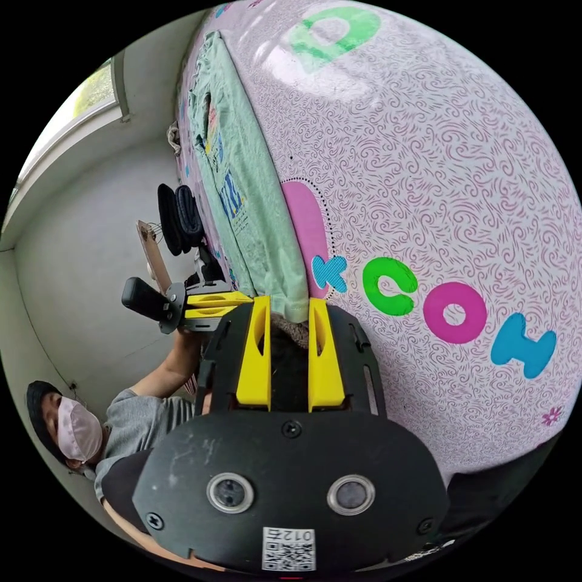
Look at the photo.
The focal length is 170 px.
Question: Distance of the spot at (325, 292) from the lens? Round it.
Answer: Close to 0.27 m.

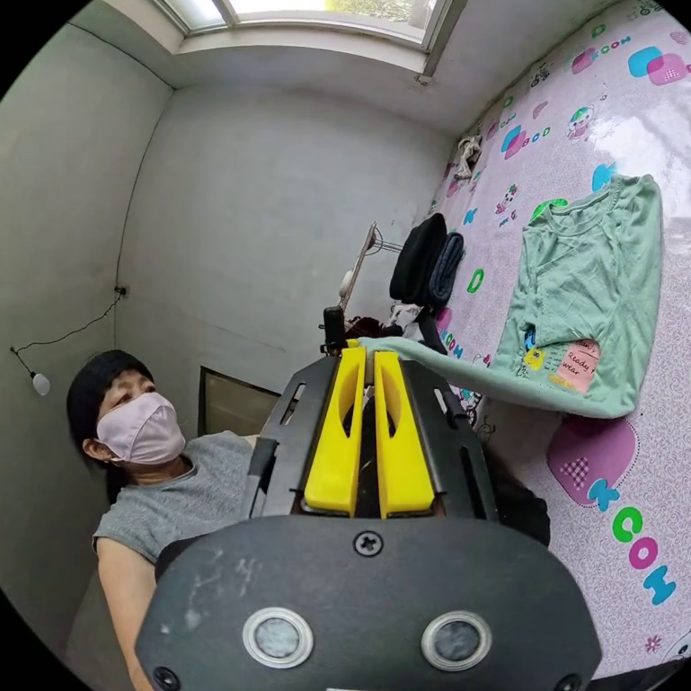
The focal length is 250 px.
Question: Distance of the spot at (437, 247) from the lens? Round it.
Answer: Close to 1.29 m.

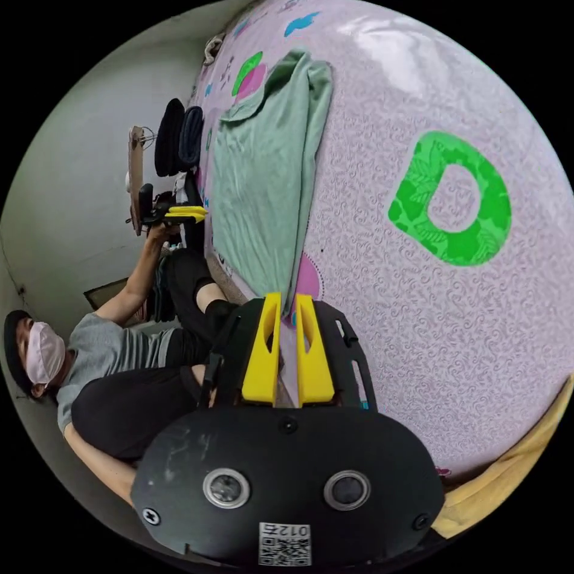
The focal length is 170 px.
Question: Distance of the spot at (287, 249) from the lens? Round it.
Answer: Close to 0.33 m.

